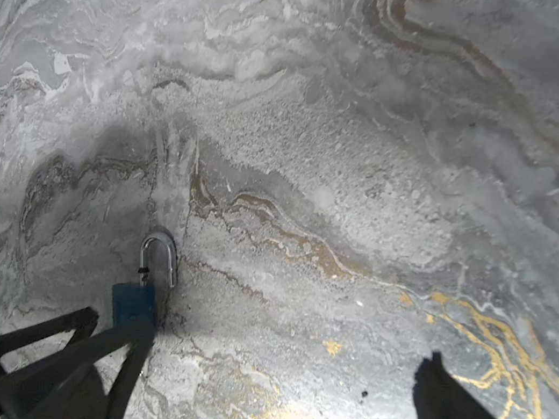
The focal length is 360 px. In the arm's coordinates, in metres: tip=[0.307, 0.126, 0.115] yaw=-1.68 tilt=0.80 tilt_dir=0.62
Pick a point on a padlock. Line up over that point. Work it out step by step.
Padlock: pixel (132, 294)
Spot straight below the gripper: (373, 304)
Error right in the picture: about -0.172 m
Error up in the picture: about -0.011 m, ignoring height (the point only appears above the landing spot because of the viewpoint)
Picture right, in the arm's axes = (cos(yaw), sin(yaw)) = (cos(-1.68), sin(-1.68)) = (-0.109, -0.994)
Picture up, in the arm's axes = (-sin(yaw), cos(yaw)) = (0.994, -0.109)
Move = error right * picture right + error up * picture up = -0.172 * (-0.109, -0.994) + (-0.011) * (0.994, -0.109) = (0.008, 0.172) m
Goal = tip + move = (0.307, 0.126) + (0.008, 0.172) = (0.315, 0.298) m
Distance to move = sqrt(0.008^2 + 0.172^2) = 0.172 m
Lined up before moving (within 0.02 m)? 0.172 >= 0.02, so no
